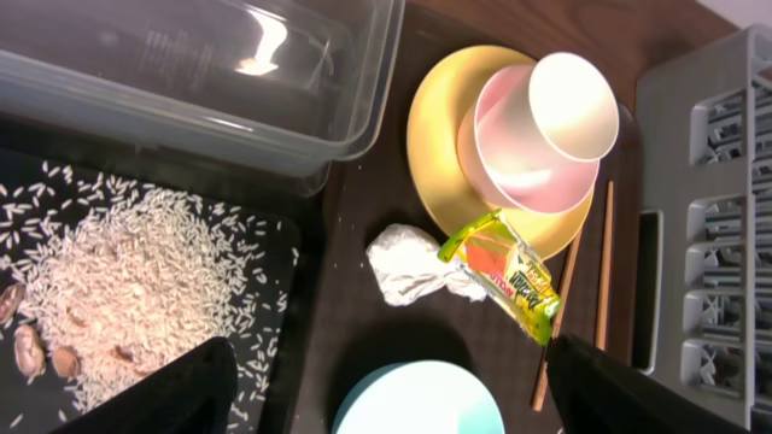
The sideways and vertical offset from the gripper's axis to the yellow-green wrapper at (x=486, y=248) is 7 centimetres to the right and 7 centimetres down.
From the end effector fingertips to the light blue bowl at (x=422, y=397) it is 20 centimetres.
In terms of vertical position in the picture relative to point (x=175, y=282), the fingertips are further down.
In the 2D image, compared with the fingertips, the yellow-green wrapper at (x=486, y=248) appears higher.
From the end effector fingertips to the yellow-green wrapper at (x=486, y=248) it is 20 centimetres.
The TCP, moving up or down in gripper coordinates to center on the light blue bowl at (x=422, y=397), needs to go 16 centimetres down.
